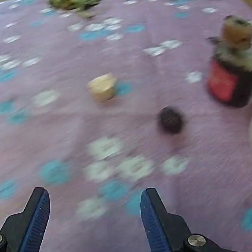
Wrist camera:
hey which is further back, the pale block at pixel (x=102, y=88) or the red label at pixel (x=232, y=77)
a) the pale block
b) the red label

a

Judging by the image, how wide do you think the pale block at pixel (x=102, y=88) is?
a) 5.0 centimeters
b) 3.1 centimeters
c) 8.1 centimeters

b

